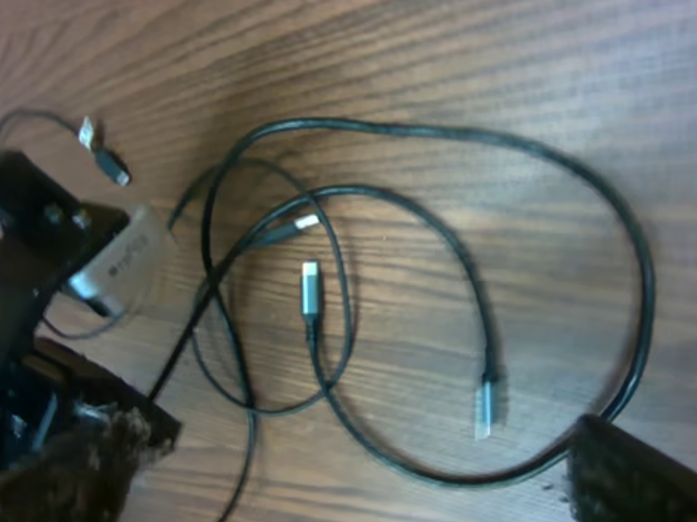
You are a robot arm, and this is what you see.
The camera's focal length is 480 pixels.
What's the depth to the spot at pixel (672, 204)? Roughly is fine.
182 millimetres
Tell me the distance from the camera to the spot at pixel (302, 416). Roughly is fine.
285 millimetres
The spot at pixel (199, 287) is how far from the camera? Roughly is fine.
307 millimetres
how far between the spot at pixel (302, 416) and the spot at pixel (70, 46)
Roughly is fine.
291 millimetres
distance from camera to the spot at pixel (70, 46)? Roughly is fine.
328 millimetres
